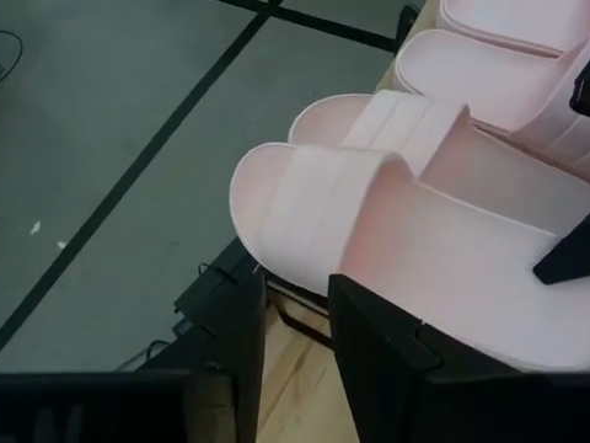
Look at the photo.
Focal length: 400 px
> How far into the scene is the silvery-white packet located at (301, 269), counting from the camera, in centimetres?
I can't spot any silvery-white packet.
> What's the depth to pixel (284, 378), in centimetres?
44.5 centimetres
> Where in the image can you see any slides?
(419, 240)
